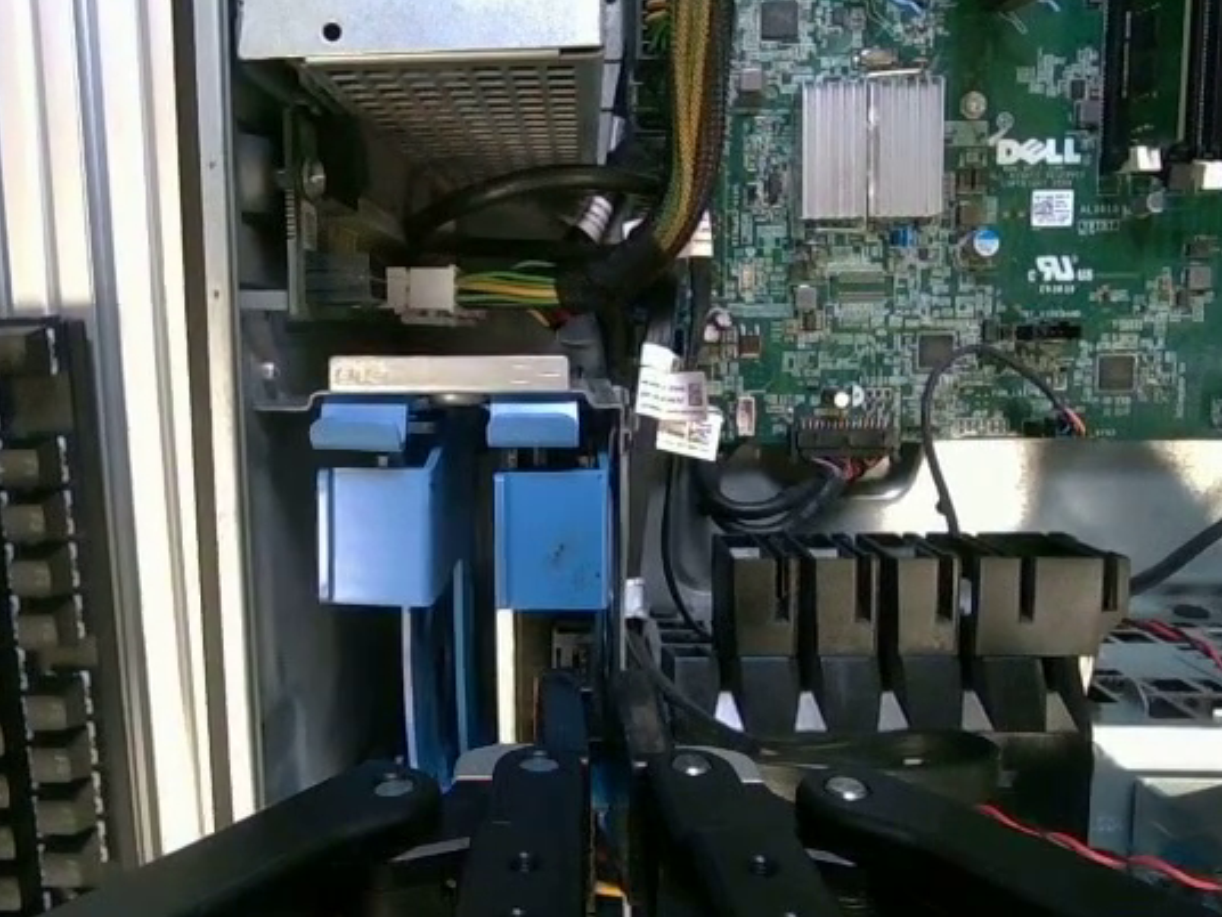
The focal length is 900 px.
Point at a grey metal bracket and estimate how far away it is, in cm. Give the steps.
Location: (450, 372)
Edges: (329, 377), (568, 374)
Span in pixels = sqrt((568 - 329)^2 + (377 - 374)^2) = 239 px
True span ≈ 4.5 cm
Depth = focal length * true span / span in pixels = 900 * 4.5 / 239 = 16.9 cm
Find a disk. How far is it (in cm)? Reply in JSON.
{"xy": [550, 541], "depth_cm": 16.9}
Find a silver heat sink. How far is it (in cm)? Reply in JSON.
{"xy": [874, 144], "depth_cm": 28.2}
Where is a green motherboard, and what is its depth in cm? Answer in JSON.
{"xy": [983, 163], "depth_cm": 28.8}
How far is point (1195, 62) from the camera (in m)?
0.264
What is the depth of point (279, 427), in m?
0.171
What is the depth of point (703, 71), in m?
0.215
